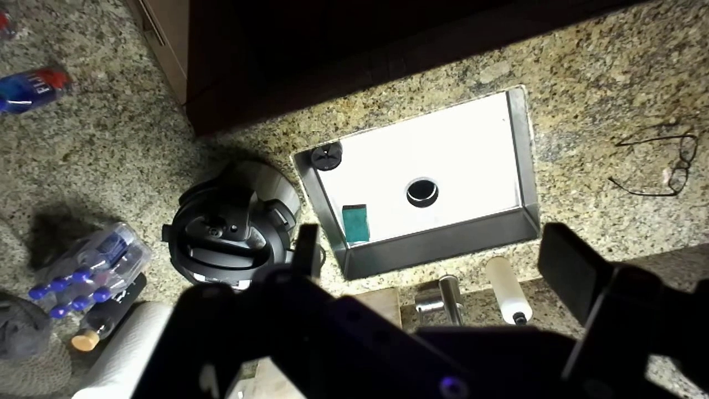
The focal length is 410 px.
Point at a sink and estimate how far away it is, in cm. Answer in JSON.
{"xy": [442, 244], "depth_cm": 110.7}
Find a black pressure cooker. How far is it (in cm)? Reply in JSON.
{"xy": [232, 233], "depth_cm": 72.8}
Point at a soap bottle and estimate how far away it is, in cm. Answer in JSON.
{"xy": [507, 288], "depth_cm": 94.1}
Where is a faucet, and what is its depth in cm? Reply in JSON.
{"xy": [450, 294], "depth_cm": 80.6}
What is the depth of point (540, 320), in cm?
96.2
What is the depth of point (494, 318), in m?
0.99
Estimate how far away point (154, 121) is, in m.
0.89
